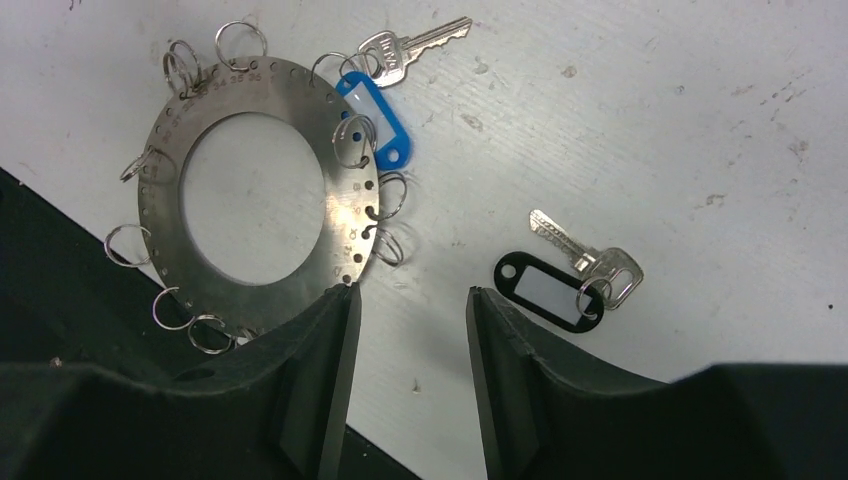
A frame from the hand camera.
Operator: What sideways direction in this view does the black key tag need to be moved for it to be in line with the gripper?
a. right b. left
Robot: b
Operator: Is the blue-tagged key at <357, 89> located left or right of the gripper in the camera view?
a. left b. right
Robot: a
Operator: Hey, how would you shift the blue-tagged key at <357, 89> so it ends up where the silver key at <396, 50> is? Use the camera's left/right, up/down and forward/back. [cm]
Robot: right by 1.8 cm, up by 1.7 cm, back by 0.2 cm
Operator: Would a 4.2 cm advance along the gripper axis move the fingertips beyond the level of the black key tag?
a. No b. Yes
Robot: b
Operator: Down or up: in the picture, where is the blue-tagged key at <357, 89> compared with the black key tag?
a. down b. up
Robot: b
